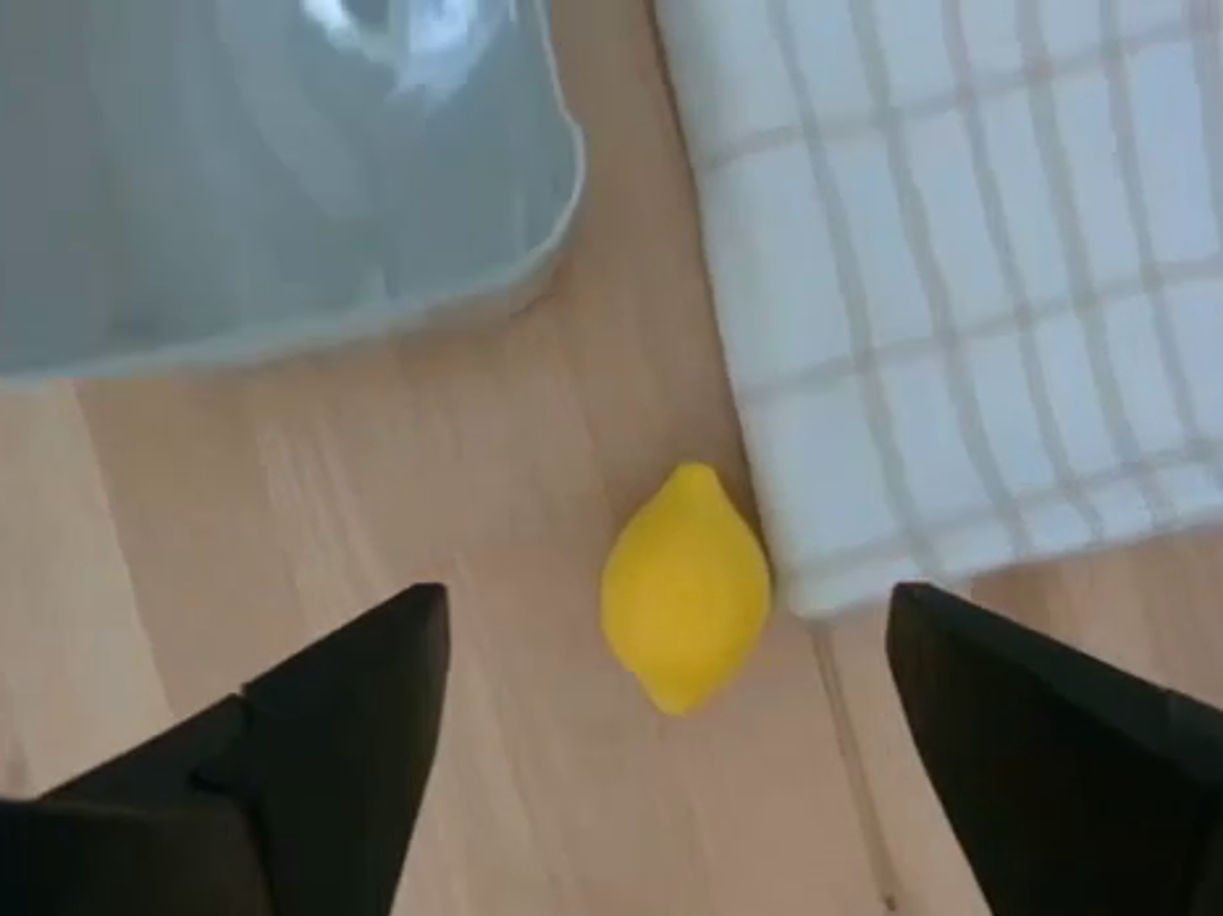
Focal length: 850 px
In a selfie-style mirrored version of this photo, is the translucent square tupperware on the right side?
yes
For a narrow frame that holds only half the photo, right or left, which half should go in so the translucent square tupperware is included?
left
